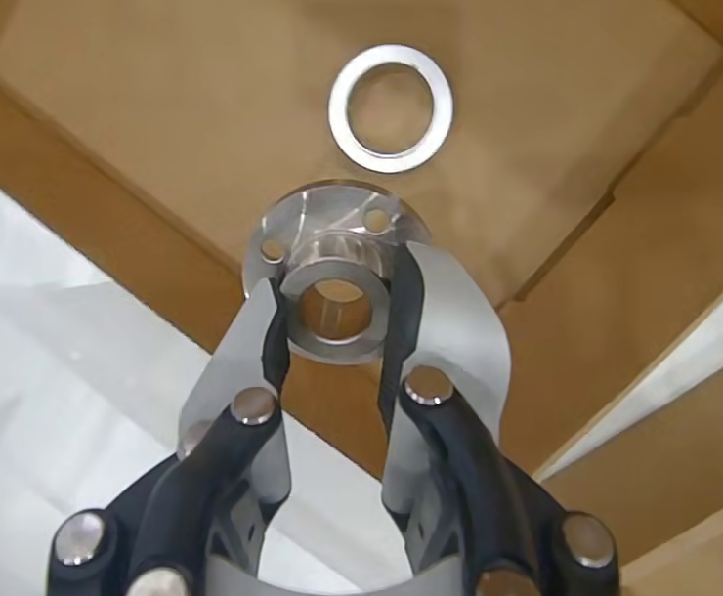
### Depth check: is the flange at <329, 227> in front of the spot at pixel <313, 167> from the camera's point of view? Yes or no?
yes

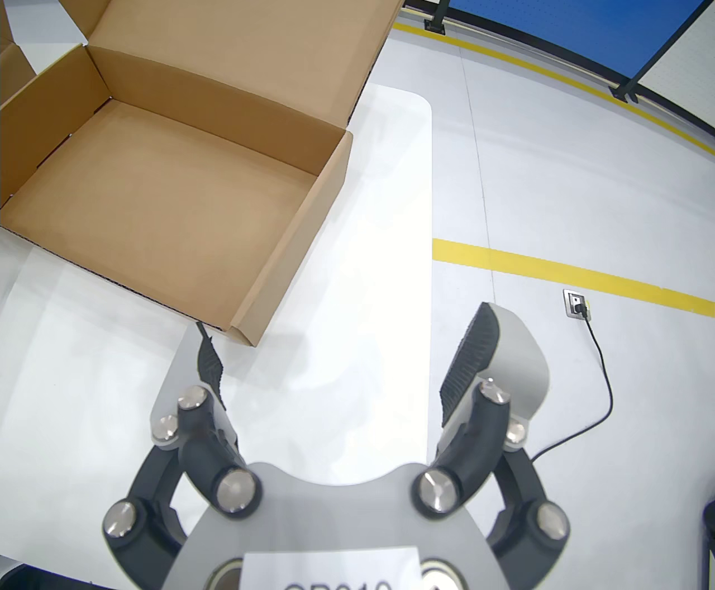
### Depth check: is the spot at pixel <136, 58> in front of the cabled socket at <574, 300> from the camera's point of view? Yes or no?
yes

